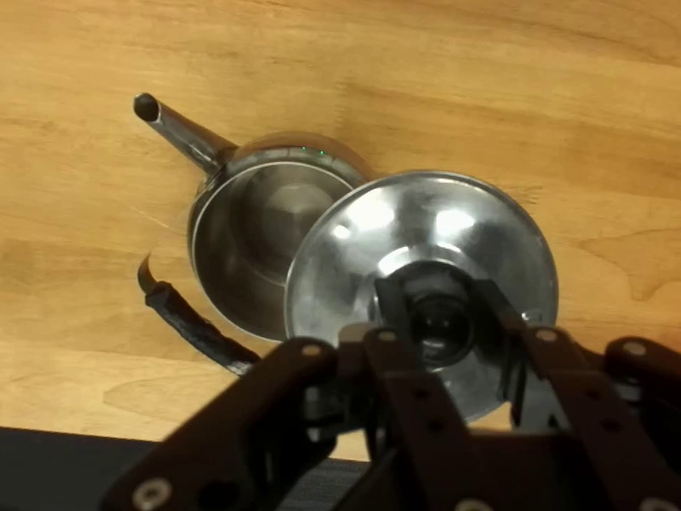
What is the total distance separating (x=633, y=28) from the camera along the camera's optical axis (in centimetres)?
29.1

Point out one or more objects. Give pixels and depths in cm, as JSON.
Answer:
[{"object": "silver lid", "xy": [354, 262], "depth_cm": 17.6}]

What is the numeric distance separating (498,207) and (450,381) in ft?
0.197

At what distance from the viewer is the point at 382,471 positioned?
0.086m

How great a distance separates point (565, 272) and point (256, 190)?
0.671 ft

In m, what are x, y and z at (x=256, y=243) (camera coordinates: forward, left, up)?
(0.299, 0.048, 0.007)

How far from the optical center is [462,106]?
306 millimetres

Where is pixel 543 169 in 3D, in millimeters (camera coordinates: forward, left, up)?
(316, -124, 53)

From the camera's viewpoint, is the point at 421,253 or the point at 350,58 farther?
the point at 350,58

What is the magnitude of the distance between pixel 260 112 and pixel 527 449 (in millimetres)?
259

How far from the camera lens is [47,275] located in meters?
0.341

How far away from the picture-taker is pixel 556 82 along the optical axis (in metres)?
0.301

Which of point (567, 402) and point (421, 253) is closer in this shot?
point (567, 402)

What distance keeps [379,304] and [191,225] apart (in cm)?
13.5

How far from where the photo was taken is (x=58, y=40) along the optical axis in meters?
0.297

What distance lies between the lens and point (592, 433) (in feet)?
0.284

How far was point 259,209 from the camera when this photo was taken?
29.2 cm

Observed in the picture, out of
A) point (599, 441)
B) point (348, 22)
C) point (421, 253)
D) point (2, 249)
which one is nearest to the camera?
point (599, 441)
